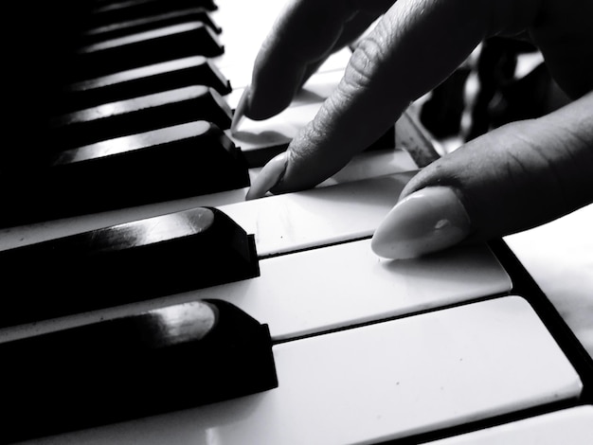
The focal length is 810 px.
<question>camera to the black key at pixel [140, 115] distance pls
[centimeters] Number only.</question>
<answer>21.9</answer>
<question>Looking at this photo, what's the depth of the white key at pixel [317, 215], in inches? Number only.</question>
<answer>7.4</answer>
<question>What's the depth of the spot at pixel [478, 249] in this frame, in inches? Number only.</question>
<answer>6.8</answer>
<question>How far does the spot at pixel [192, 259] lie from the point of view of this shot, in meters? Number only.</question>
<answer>0.171</answer>
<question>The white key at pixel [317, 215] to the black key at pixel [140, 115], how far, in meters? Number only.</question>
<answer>0.063</answer>
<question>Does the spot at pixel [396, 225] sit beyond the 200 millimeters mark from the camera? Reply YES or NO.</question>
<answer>NO.</answer>
